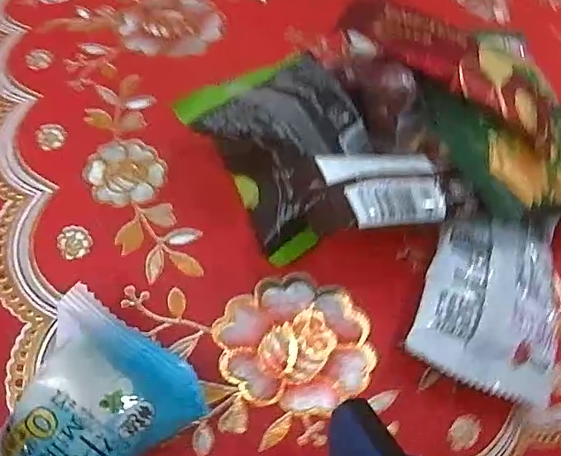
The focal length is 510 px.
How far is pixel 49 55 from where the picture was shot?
185 mm

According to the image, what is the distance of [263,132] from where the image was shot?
0.145 meters

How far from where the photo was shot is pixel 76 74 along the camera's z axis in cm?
18.3

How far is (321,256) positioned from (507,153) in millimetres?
72

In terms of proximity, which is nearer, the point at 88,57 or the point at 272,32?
the point at 88,57

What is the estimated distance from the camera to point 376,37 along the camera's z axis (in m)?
0.156

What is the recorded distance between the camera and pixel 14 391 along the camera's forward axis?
0.409 ft

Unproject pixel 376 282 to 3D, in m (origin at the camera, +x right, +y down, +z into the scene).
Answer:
(0.032, 0.018, 0.167)

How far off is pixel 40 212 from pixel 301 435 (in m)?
0.109

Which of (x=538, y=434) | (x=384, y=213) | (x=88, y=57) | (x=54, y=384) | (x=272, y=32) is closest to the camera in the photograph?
(x=54, y=384)

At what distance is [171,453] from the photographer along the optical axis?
128 mm

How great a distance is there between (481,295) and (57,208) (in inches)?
5.53

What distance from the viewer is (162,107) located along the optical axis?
183 millimetres

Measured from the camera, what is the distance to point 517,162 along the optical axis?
0.154 m

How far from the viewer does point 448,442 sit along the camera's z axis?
0.148m

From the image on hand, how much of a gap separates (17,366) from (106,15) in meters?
0.156

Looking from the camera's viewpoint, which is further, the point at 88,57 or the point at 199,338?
the point at 88,57

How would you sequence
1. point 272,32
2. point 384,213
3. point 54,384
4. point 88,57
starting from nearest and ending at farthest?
point 54,384 < point 384,213 < point 88,57 < point 272,32

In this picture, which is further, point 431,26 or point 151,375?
point 431,26

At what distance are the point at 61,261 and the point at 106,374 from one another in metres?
0.048

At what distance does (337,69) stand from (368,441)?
123 millimetres

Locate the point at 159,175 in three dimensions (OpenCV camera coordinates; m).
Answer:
(-0.041, -0.018, 0.168)

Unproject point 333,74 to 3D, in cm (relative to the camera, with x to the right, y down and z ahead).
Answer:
(2.0, -5.2, 16.9)
